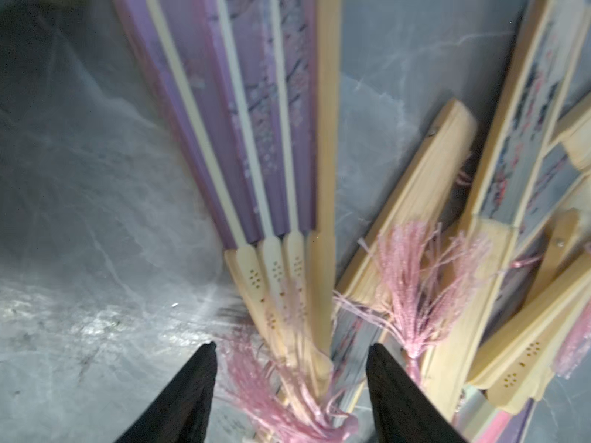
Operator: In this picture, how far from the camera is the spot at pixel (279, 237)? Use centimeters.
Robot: Approx. 10.9 cm.
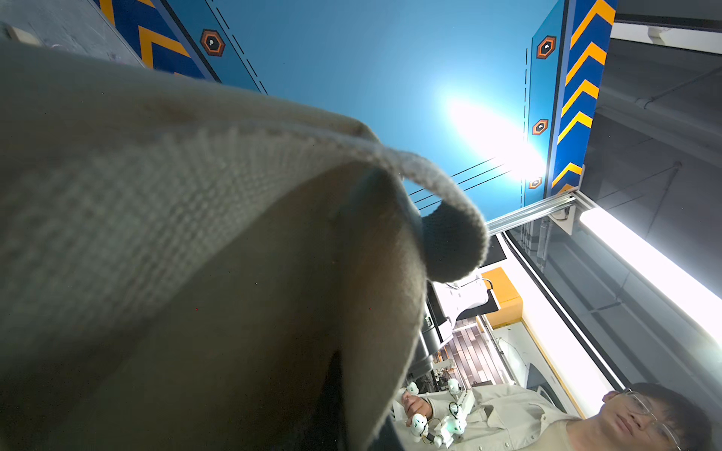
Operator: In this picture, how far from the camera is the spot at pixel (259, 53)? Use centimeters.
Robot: Approx. 54.2 cm.
